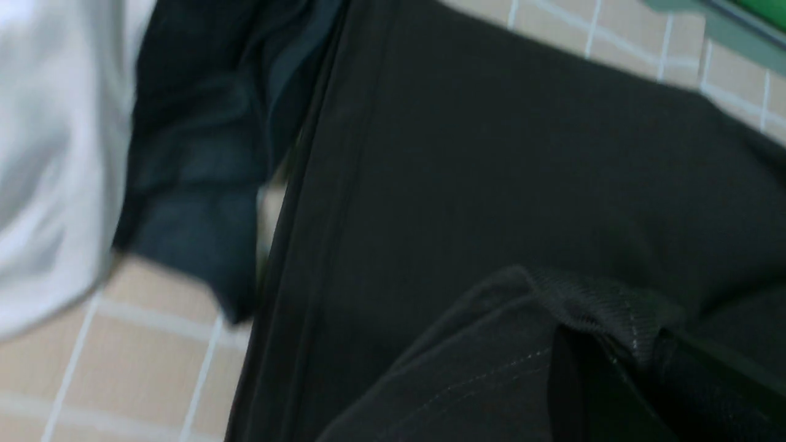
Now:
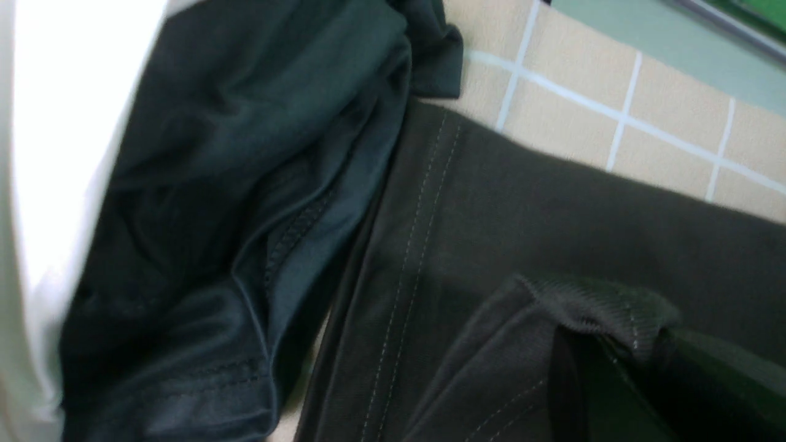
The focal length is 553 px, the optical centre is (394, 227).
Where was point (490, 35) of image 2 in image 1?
out of view
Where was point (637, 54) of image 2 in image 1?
out of view
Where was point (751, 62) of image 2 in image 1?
out of view
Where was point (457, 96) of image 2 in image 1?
out of view
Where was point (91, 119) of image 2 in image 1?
out of view
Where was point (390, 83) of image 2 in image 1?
out of view
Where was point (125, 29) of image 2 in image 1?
out of view
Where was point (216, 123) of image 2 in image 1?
out of view
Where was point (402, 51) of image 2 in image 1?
out of view
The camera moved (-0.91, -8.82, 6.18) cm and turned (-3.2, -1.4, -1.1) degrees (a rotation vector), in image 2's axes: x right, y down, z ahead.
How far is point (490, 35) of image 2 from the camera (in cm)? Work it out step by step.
Same point in image 1: out of view, so can't triangulate
Estimated depth ≈ 19.3 cm
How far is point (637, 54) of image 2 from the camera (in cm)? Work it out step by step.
Same point in image 1: out of view, so can't triangulate
Estimated depth ≈ 21.1 cm
